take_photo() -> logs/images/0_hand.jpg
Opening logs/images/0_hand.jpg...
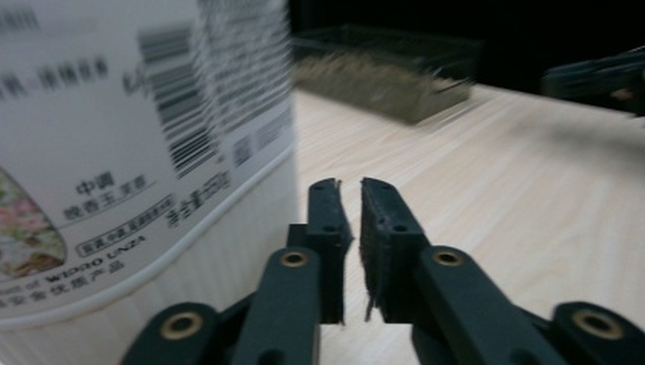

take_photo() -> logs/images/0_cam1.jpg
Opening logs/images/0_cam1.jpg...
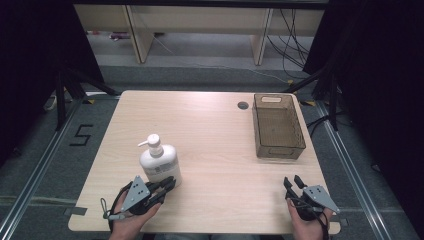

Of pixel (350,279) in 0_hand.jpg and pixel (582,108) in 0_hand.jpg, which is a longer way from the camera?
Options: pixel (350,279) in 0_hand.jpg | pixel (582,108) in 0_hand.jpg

pixel (582,108) in 0_hand.jpg

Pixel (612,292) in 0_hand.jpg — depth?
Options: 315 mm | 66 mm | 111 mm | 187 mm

187 mm

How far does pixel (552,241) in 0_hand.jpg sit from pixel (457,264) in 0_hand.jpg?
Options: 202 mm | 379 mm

202 mm

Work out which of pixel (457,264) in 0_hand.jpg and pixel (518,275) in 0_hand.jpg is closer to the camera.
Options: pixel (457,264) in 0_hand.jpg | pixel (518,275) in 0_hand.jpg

pixel (457,264) in 0_hand.jpg

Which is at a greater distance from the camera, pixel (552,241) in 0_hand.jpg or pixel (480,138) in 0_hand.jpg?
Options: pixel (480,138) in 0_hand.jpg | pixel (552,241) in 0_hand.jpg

pixel (480,138) in 0_hand.jpg

